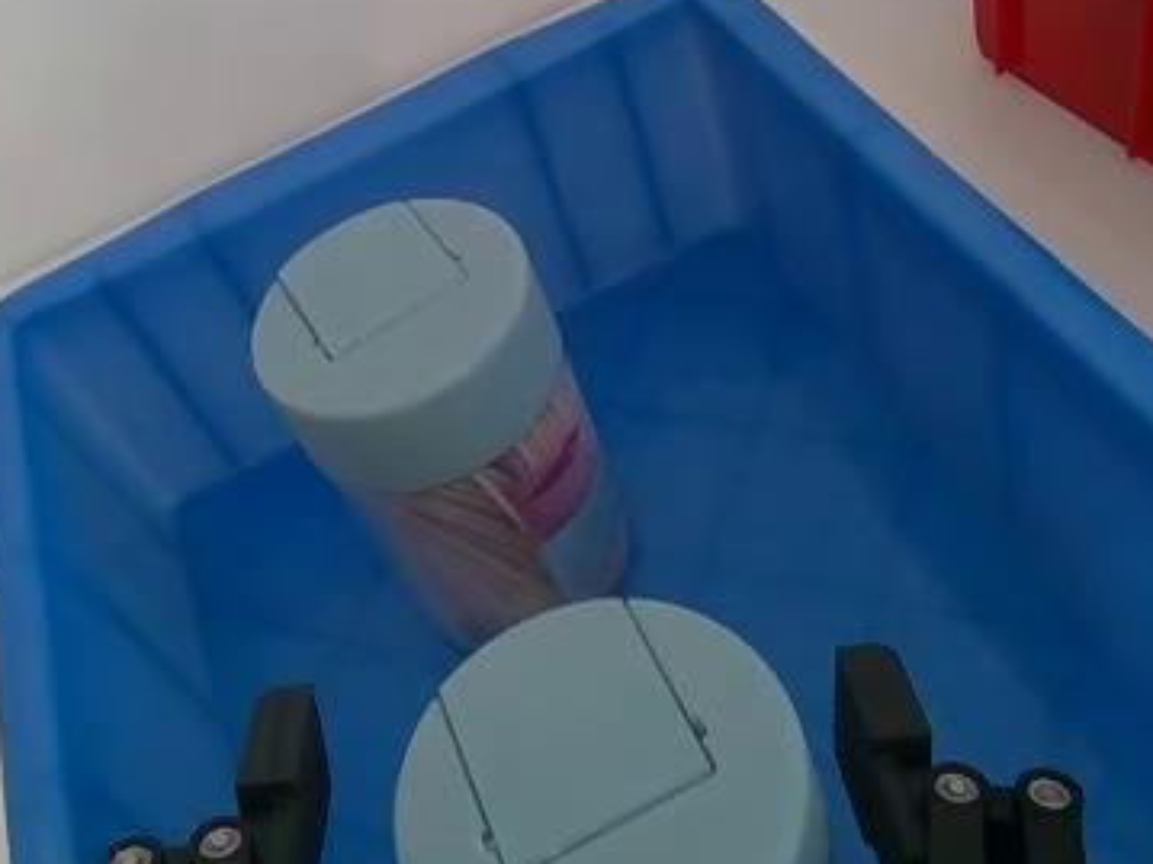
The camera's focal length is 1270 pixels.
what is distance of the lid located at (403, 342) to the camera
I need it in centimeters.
19.8 cm.

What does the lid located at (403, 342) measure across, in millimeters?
44 mm.

